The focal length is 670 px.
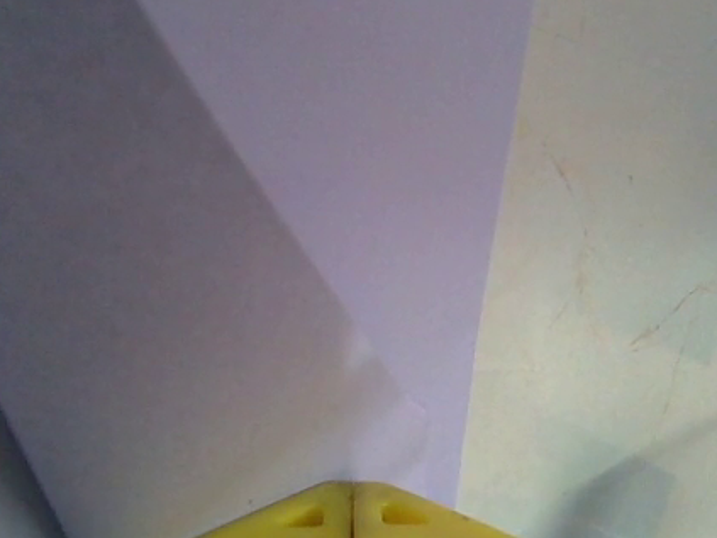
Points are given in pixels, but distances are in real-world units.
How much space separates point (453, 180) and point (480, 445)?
2.02 inches

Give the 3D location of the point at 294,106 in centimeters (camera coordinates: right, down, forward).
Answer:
(-0.6, -1.6, 6.7)

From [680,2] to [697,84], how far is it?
2.1 centimetres

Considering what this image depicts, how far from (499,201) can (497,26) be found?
0.02 m

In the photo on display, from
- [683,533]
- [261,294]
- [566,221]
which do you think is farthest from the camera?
[683,533]

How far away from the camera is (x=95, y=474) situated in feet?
0.21

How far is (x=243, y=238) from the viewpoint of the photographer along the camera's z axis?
0.07 meters

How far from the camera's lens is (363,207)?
78 millimetres

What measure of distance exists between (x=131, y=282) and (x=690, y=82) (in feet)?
0.38

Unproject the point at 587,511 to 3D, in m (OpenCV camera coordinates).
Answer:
(0.056, 0.060, 0.165)

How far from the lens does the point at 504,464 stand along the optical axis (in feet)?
0.41

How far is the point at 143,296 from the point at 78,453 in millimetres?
16

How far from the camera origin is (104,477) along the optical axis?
64 millimetres

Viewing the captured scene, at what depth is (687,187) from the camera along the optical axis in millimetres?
145

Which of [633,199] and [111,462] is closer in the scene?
[111,462]

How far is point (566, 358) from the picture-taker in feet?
0.42

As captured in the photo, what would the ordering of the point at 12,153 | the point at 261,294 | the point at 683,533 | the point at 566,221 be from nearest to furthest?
the point at 12,153
the point at 261,294
the point at 566,221
the point at 683,533

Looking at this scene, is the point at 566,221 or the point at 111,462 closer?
the point at 111,462

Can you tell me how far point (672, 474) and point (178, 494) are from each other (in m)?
0.19

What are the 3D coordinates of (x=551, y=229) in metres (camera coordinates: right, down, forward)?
(0.032, -0.006, 0.110)

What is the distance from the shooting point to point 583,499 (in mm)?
161

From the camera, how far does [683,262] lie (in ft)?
0.52

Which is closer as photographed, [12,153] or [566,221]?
[12,153]
